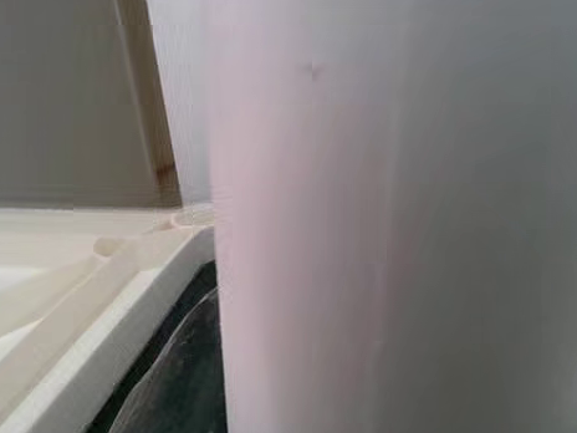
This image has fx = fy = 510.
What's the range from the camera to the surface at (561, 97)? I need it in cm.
4.3 centimeters

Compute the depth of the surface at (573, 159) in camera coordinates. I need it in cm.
4.5 centimeters

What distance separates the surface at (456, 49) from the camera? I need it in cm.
4.2 centimeters

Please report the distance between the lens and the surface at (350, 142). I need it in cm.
4.6 centimeters

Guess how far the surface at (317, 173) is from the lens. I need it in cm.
4.8 centimeters

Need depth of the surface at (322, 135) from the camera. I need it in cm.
4.7 centimeters

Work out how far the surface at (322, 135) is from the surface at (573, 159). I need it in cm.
2.3 centimeters

